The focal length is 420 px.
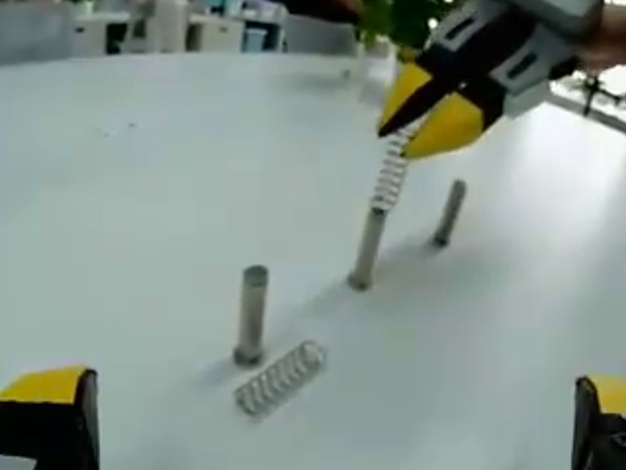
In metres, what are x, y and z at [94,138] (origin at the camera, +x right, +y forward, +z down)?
(-0.267, 0.443, -0.109)

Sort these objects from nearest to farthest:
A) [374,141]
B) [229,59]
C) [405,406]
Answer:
[405,406]
[374,141]
[229,59]

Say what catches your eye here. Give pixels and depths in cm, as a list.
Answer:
- spring (390,171): 23.7 cm

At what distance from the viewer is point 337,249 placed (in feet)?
1.051

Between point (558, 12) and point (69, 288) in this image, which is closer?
point (558, 12)

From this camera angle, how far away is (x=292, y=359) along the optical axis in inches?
8.49

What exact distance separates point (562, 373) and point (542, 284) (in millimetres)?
108

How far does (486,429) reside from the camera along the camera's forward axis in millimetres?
185

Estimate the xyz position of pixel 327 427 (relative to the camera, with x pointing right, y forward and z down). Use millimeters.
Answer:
(5, 181, 92)

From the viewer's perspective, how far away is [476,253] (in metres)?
0.345

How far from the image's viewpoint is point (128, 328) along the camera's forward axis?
0.214m

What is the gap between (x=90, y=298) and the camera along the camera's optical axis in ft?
0.739

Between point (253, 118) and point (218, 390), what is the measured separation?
1.591 feet

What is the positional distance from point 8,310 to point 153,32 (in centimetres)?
284.0

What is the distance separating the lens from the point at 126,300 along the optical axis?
0.232m

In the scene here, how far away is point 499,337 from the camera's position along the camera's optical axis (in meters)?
0.251

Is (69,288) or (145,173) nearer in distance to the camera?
(69,288)

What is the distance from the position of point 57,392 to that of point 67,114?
554 millimetres
